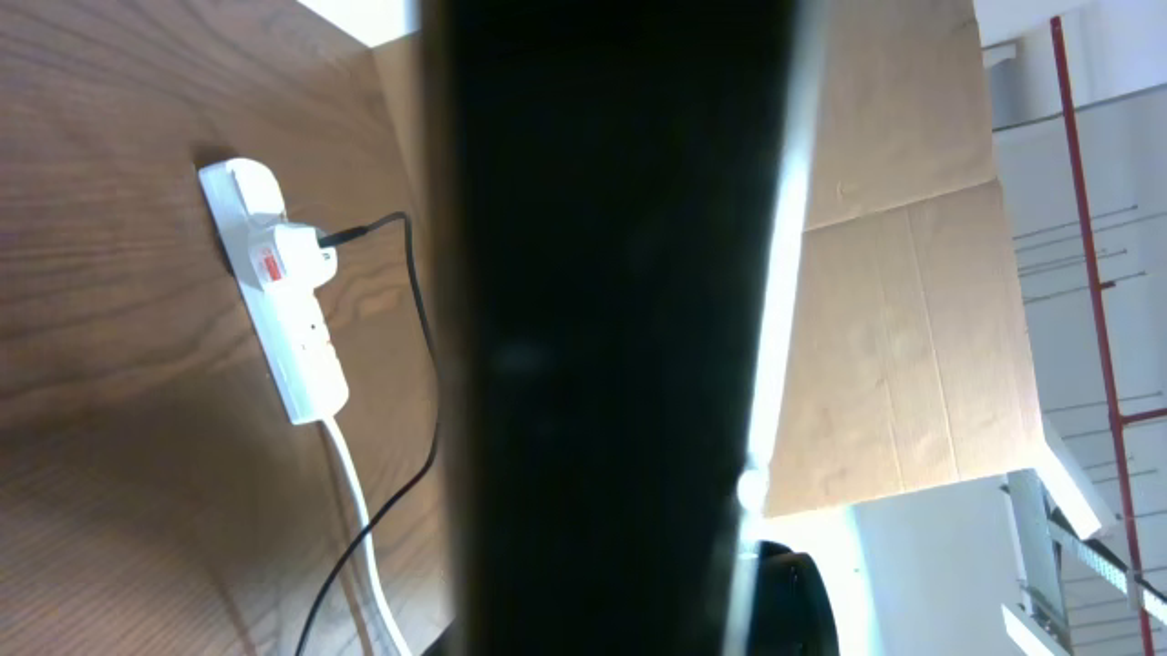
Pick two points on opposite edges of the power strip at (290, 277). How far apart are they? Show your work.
Actual span: about 20.1 cm
Edges: (246, 159), (339, 408)
Span in pixels = sqrt((339 - 246)^2 + (408 - 159)^2) = 266 px
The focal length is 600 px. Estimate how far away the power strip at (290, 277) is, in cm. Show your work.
Distance = focal length * actual span / span in pixels = 600 * 20.1 / 266 = 45.3 cm
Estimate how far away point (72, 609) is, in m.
0.27
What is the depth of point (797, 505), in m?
0.87
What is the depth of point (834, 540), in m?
3.48
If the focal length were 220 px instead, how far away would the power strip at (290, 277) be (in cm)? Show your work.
Distance = focal length * actual span / span in pixels = 220 * 20.1 / 266 = 16.6 cm
